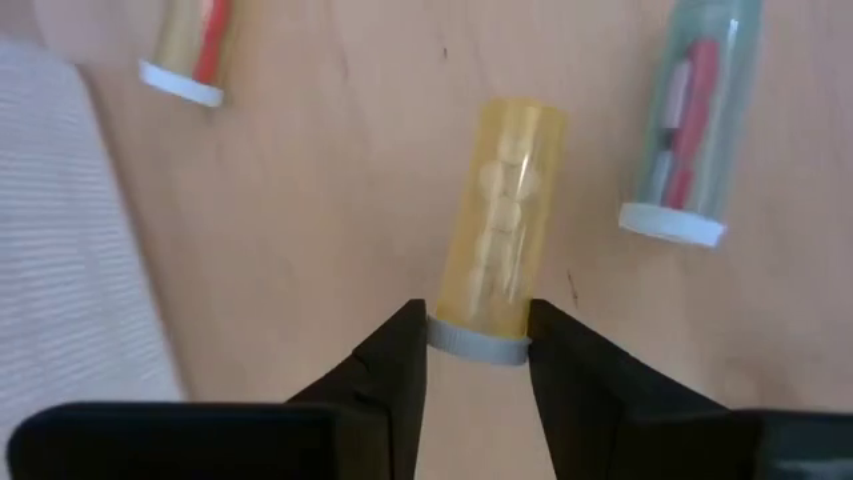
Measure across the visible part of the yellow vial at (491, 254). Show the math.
True size ≈ 6.3 cm
Opposite edges: (474, 360), (518, 99)
Apparent size = √((518 - 474)² + (360 - 99)²) = 265 px
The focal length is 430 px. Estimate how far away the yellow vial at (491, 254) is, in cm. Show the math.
Distance from the camera = focal length × true size / apparent size = 430 × 6.3 / 265 = 10.2 cm
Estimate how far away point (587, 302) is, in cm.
14.9
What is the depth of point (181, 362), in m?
0.188
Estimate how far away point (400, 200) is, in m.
0.161
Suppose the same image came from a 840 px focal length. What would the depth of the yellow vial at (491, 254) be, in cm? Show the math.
Distance from the camera = focal length × true size / apparent size = 840 × 6.3 / 265 = 20.0 cm
